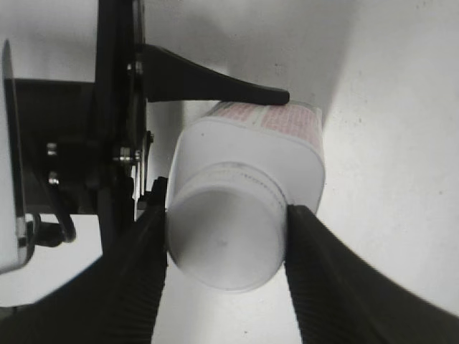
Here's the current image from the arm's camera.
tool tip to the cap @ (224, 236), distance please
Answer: I'd put it at 1.1 cm.
